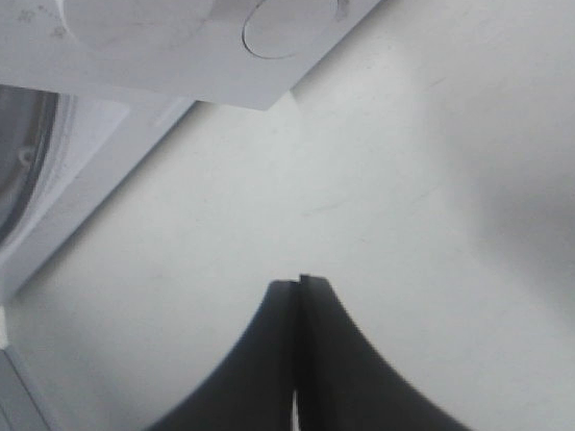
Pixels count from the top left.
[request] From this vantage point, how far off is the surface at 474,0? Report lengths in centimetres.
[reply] I'd say 17.7 centimetres.
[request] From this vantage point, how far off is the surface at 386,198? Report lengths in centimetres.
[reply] I'd say 20.4 centimetres.
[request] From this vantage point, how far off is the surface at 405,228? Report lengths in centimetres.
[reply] I'd say 19.9 centimetres.
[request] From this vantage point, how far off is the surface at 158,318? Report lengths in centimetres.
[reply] I'd say 31.4 centimetres.
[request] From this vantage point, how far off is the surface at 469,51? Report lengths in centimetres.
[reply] I'd say 17.9 centimetres.
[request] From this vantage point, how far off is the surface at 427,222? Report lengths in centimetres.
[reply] I'd say 19.2 centimetres.
